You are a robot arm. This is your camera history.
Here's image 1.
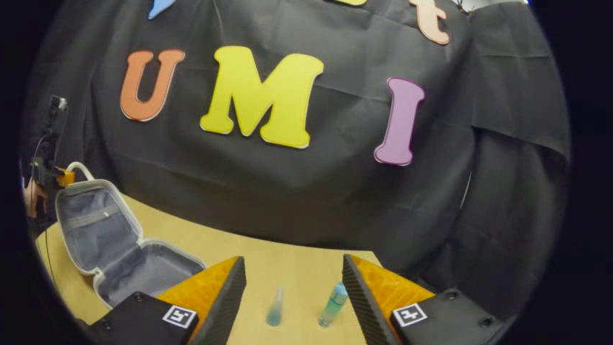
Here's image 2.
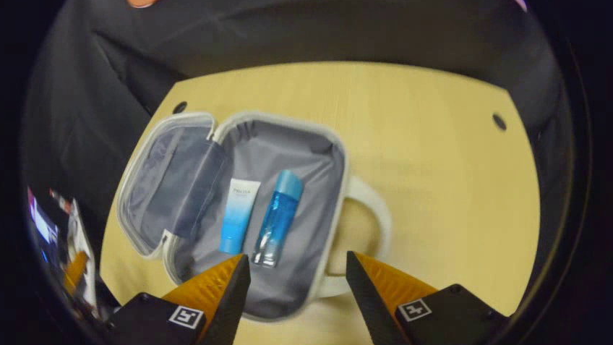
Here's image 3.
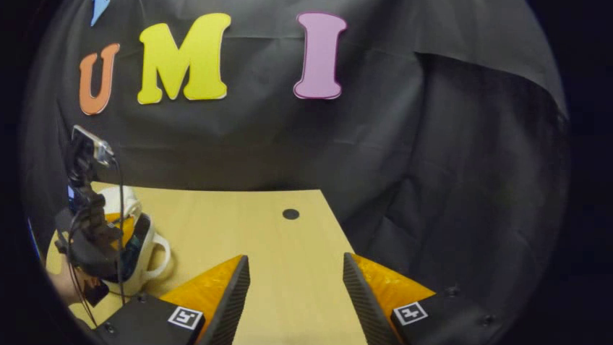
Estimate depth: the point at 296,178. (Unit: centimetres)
89.1 cm
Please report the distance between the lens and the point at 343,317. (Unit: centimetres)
42.7 cm
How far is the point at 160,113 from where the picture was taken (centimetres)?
66.4 cm
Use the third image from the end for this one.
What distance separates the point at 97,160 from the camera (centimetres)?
57.0 cm
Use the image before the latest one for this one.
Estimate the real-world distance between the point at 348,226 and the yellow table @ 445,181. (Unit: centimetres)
17.5 cm
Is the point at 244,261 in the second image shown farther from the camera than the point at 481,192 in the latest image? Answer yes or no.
no
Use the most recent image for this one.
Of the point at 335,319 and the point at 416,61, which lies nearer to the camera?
the point at 335,319
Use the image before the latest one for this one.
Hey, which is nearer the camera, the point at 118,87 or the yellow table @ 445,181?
the yellow table @ 445,181
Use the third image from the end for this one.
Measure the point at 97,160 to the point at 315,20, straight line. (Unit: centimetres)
90.9 cm
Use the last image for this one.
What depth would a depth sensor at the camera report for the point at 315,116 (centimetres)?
79.3 cm
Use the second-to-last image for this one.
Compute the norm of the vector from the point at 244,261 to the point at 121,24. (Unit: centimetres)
66.4 cm
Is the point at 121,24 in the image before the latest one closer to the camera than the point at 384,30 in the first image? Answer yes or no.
yes
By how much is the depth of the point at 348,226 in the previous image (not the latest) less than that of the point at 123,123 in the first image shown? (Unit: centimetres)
27.8 cm
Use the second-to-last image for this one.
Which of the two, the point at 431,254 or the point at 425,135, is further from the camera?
the point at 425,135
